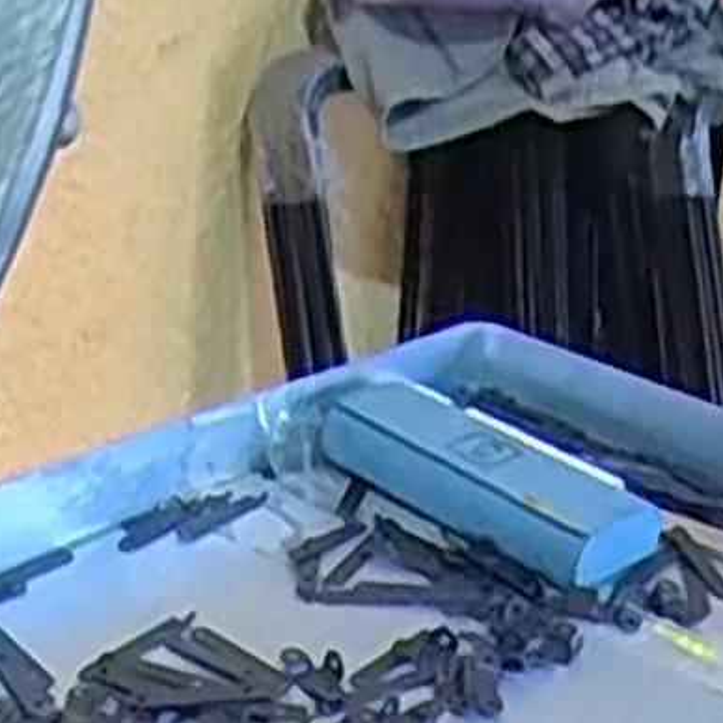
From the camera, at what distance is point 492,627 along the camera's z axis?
575mm

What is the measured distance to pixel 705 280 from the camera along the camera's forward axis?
5.366 ft

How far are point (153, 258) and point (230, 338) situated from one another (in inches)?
6.41

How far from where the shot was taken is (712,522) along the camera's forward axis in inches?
26.52

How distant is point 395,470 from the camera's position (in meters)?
0.675

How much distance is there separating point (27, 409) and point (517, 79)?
0.587 metres

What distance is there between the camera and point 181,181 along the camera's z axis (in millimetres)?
1569

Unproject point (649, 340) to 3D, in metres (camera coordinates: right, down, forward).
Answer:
(0.338, -0.026, 1.731)

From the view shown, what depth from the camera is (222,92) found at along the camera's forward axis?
159.0 cm

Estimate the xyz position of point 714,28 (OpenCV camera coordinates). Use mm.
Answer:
(355, -333, 1502)

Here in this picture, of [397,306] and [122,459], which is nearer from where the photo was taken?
[122,459]

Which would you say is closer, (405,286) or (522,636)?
(522,636)

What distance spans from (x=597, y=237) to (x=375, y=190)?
0.284 m

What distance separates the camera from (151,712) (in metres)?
0.513

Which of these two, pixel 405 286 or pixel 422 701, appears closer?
pixel 422 701

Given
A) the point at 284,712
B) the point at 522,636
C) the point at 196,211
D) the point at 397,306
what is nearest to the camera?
the point at 284,712

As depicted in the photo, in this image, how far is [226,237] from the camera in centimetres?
164.0

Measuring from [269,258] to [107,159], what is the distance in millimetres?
244

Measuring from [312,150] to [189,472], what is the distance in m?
0.878

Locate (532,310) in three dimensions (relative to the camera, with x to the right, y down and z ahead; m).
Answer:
(0.202, -0.060, 1.757)

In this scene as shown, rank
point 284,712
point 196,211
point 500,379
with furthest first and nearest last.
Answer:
point 196,211 > point 500,379 > point 284,712

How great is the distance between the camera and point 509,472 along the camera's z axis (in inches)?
25.20

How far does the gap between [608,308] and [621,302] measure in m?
0.026
